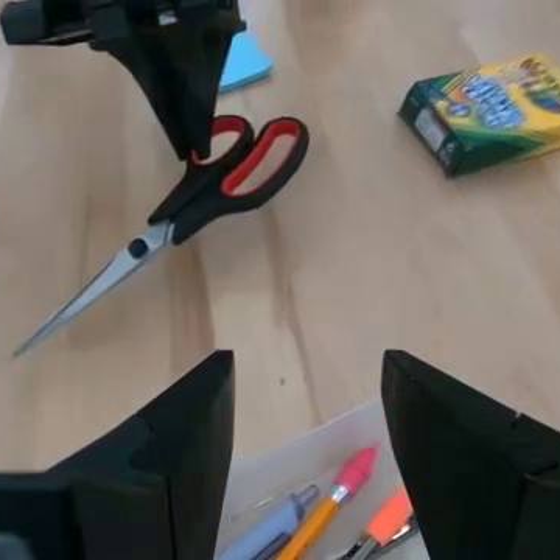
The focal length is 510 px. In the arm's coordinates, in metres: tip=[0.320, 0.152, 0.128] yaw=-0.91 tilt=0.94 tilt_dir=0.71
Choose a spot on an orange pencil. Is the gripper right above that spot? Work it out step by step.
Orange pencil: pixel (355, 473)
Where the gripper would land: (302, 491)
Offset right in the picture ≈ 0.023 m
Offset up in the picture ≈ 0.007 m
Picture right, in the arm's axes = (cos(yaw), sin(yaw)) = (cos(-0.91), sin(-0.91)) = (0.614, -0.790)
Picture up, in the arm's axes = (-sin(yaw), cos(yaw)) = (0.790, 0.614)
Move = offset right * picture right + offset up * picture up = 0.023 * (0.614, -0.790) + 0.007 * (0.790, 0.614) = (0.020, -0.014) m
New position = tip + move = (0.320, 0.152) + (0.020, -0.014) = (0.340, 0.138) m
Distance to move = sqrt(0.020^2 + (-0.014)^2) = 0.024 m
Lined up (within 0.02 m)? 0.024 >= 0.02, so no
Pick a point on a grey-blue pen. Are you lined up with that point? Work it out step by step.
Grey-blue pen: pixel (282, 521)
Where the gripper would land: (302, 491)
Offset right in the picture ≈ -0.010 m
Offset up in the picture ≈ -0.013 m
Picture right, in the arm's axes = (cos(yaw), sin(yaw)) = (cos(-0.91), sin(-0.91)) = (0.614, -0.790)
Picture up, in the arm's axes = (-sin(yaw), cos(yaw)) = (0.790, 0.614)
Move = offset right * picture right + offset up * picture up = -0.010 * (0.614, -0.790) + (-0.013) * (0.790, 0.614) = (-0.016, 0.000) m
New position = tip + move = (0.320, 0.152) + (-0.016, 0.000) = (0.304, 0.152) m
Distance to move = sqrt((-0.016)^2 + 0.000^2) = 0.016 m
Lined up (within 0.02 m)? 0.016 < 0.02, so yes
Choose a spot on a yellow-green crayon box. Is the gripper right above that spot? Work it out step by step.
Yellow-green crayon box: pixel (497, 114)
Where the gripper would land: (302, 491)
Offset right in the picture ≈ 0.136 m
Offset up in the picture ≈ 0.226 m
Picture right, in the arm's axes = (cos(yaw), sin(yaw)) = (cos(-0.91), sin(-0.91)) = (0.614, -0.790)
Picture up, in the arm's axes = (-sin(yaw), cos(yaw)) = (0.790, 0.614)
Move = offset right * picture right + offset up * picture up = 0.136 * (0.614, -0.790) + 0.226 * (0.790, 0.614) = (0.262, 0.031) m
New position = tip + move = (0.320, 0.152) + (0.262, 0.031) = (0.582, 0.183) m
Distance to move = sqrt(0.262^2 + 0.031^2) = 0.264 m
Lined up (within 0.02 m)? 0.264 >= 0.02, so no
